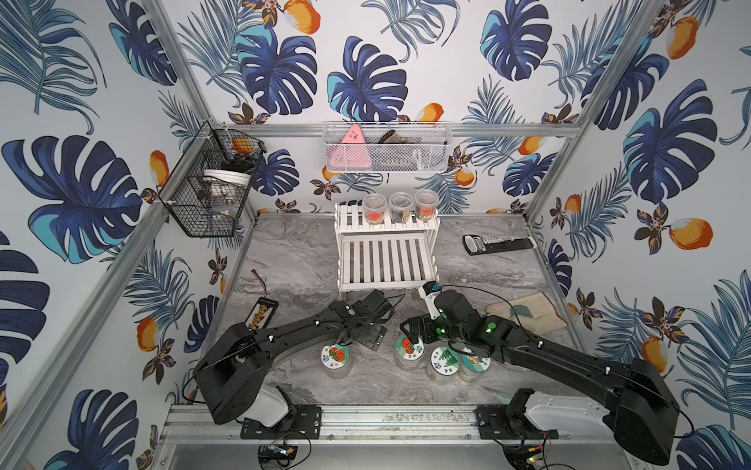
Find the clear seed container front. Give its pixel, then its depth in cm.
(374, 205), 79.5 cm
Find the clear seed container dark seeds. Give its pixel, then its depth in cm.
(401, 203), 80.1 cm
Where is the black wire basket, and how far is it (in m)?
(204, 197), 0.944 m
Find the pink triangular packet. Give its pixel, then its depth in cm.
(352, 152), 96.2 cm
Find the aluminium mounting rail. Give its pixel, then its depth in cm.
(341, 422), 77.1 cm
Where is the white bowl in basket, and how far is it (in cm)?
(234, 177), 81.3 cm
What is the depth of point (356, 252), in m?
0.956
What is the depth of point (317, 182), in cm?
115.8
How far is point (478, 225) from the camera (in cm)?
121.4
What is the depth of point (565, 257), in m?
1.051
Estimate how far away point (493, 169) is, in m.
1.100
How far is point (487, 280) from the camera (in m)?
1.042
